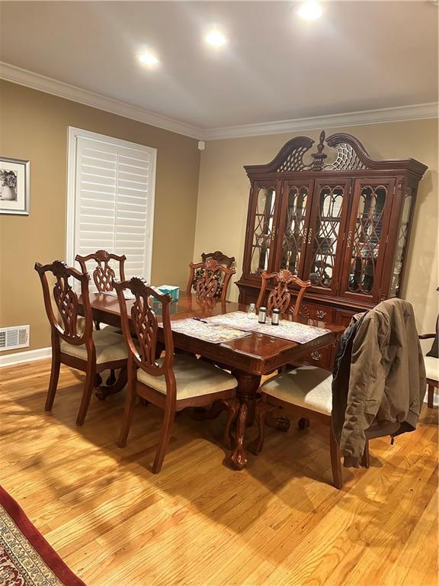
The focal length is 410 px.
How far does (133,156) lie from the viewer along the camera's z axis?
14.3 feet

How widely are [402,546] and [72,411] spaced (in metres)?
2.18

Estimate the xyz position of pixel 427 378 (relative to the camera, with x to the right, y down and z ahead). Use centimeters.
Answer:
(154, 64, 303)

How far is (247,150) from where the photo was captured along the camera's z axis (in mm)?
4680

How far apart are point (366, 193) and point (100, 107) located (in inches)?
103

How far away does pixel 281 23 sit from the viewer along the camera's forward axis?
2234 millimetres

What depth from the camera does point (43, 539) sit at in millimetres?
1748

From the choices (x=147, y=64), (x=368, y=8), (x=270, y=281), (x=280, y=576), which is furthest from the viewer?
(x=270, y=281)

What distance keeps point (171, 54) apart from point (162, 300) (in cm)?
180

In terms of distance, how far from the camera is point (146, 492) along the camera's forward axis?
2.11 m

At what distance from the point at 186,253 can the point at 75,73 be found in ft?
7.86

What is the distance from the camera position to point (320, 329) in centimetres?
270

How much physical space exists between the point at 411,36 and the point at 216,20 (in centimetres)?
110

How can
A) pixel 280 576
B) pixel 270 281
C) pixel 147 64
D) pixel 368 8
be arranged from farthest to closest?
pixel 270 281 > pixel 147 64 > pixel 368 8 > pixel 280 576

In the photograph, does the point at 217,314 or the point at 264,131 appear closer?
the point at 217,314

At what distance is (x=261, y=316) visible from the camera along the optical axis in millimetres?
2783

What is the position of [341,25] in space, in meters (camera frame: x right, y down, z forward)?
(0.66, -1.45, 2.21)

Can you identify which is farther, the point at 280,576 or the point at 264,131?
the point at 264,131

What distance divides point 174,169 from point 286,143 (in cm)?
141

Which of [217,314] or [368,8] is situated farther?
[217,314]

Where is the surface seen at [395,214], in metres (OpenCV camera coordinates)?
(1.43, -0.64, 3.33)

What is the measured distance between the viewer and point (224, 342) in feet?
7.27

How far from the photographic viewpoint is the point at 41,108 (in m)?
3.56
